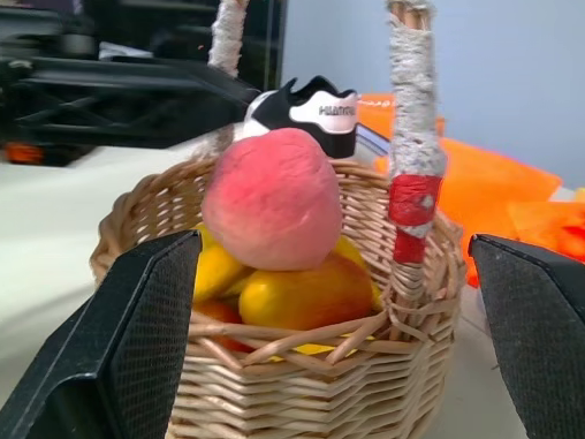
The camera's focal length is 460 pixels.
Distance of the spot at <282, 114> relative to the spot at <47, 78>, in centimetres? Just the number. -> 42.5
Compute the depth of the spot at <275, 237> in camera coordinates. I need it in centimetres. Just the number. -> 20.6
Find the whole basket and give the pixel. -> <297, 425>
At which pixel can you see the peach, and how far away, in centimetres? -> <272, 197>, 20.4 centimeters
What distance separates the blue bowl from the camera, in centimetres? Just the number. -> Not in this picture
